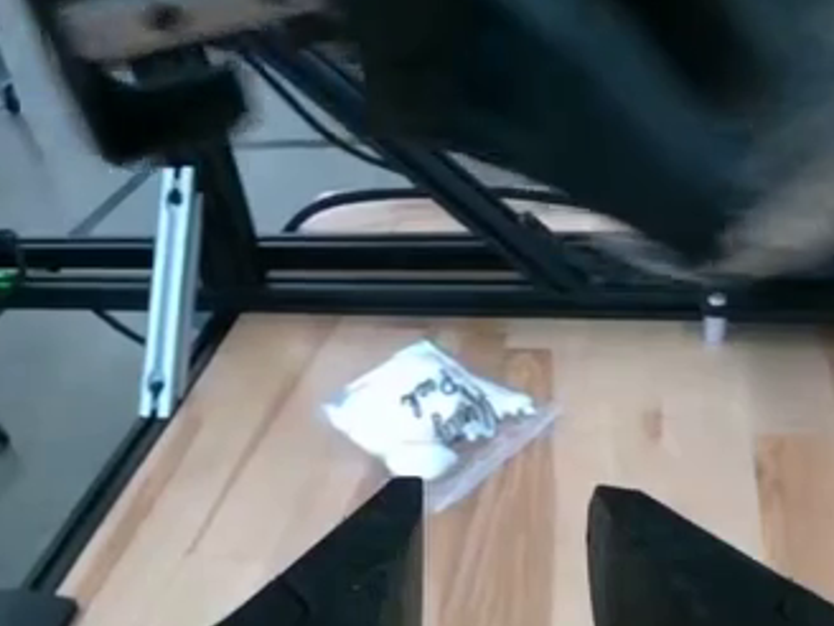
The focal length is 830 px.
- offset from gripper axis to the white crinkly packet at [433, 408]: left 0.9 centimeters and down 11.3 centimeters
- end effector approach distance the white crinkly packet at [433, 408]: 29.6 centimeters
